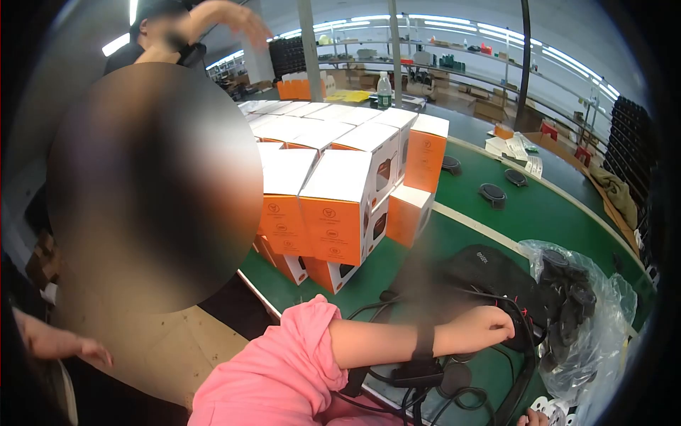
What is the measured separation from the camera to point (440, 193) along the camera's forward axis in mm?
541

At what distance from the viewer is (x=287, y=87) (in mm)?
1336

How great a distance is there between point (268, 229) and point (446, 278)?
284 millimetres

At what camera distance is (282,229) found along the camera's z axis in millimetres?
259

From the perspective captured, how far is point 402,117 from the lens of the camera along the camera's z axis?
35.7 centimetres

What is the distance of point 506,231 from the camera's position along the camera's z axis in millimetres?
408

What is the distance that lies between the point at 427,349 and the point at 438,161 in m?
0.284

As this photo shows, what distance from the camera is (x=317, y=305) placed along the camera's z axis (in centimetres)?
25.9

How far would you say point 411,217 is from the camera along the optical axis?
0.373 m

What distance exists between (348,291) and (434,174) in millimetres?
263

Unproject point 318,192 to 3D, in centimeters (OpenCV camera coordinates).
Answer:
(-1.4, -2.4, 21.6)

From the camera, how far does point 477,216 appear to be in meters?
0.459

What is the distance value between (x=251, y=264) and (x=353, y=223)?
0.312 m

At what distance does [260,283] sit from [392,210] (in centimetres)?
29.0

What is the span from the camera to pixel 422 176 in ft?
1.135

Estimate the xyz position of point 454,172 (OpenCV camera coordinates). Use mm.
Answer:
(381, -139, 597)

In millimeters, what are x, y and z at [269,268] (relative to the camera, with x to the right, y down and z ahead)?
(-130, 107, 433)

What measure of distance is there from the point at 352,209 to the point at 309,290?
0.772 ft
